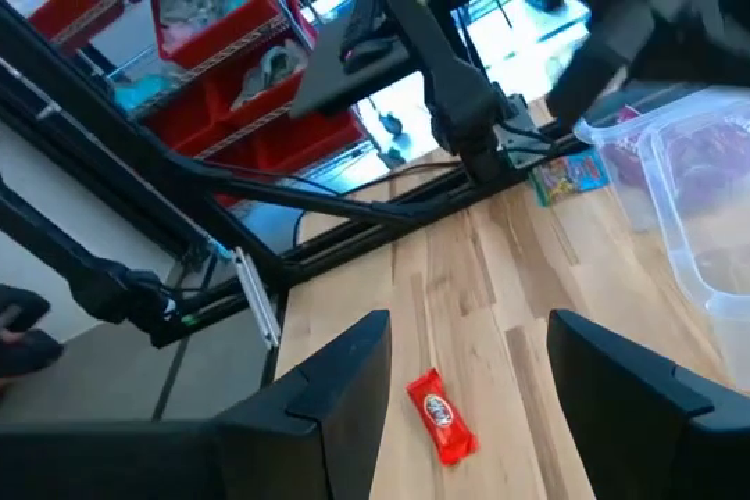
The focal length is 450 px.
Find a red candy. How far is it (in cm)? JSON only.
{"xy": [454, 438], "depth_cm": 41.9}
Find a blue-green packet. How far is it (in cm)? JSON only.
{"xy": [574, 174], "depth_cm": 58.3}
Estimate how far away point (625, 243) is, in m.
0.483
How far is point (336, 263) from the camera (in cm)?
69.7
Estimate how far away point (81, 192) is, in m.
2.582
